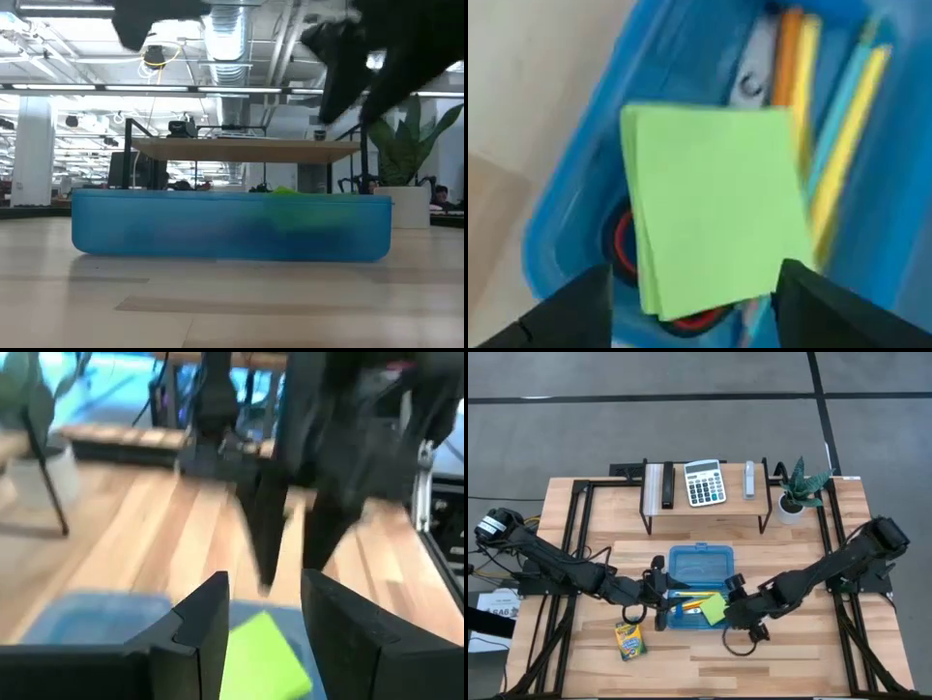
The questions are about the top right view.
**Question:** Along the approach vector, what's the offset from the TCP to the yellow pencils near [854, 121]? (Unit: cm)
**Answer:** 12.4 centimeters

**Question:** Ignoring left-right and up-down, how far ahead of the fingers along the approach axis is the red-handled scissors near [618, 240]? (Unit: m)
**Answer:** 0.068 meters

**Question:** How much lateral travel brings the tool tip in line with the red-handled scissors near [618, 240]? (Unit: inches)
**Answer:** Left 0.9 inches

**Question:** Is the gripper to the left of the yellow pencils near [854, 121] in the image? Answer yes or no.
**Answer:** Yes

